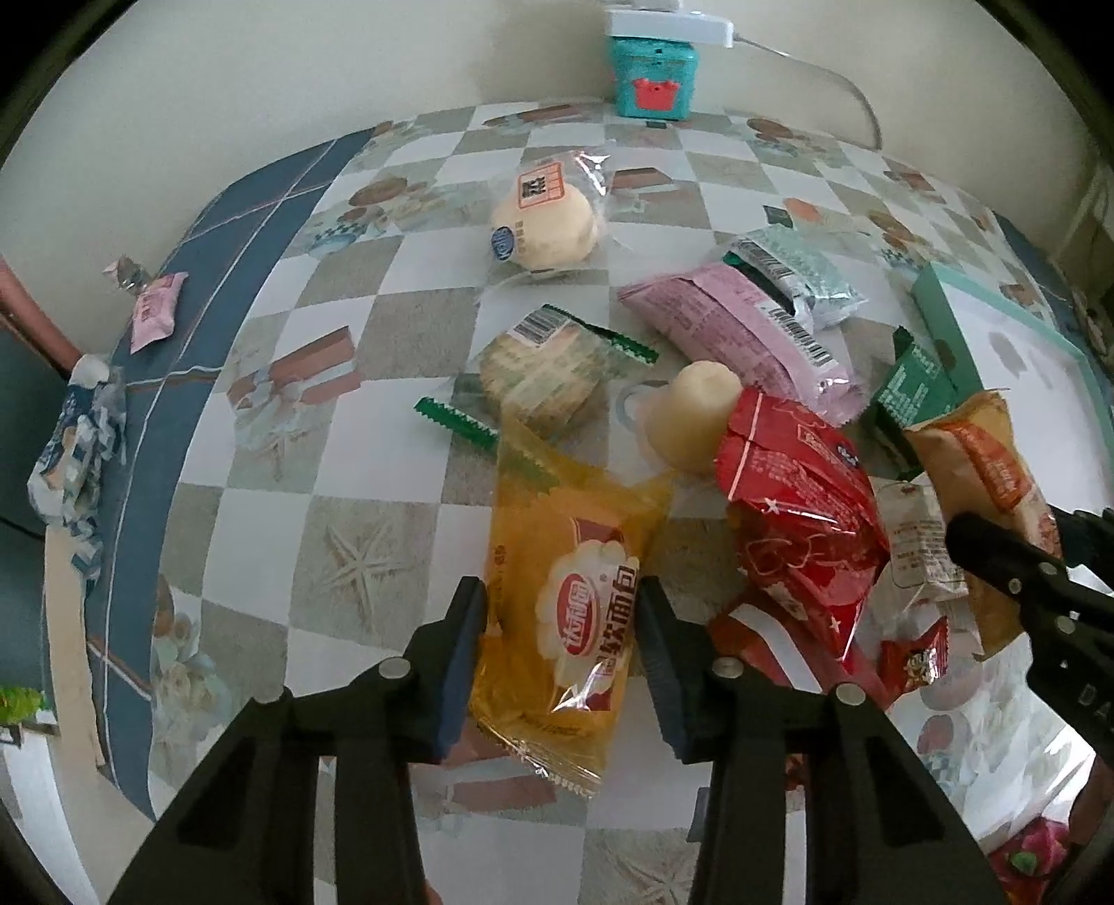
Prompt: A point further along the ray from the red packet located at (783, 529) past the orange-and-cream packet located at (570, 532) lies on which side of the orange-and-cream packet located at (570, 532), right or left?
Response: left

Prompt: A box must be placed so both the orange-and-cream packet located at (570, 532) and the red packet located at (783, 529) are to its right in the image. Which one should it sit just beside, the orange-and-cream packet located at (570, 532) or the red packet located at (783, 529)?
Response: the orange-and-cream packet

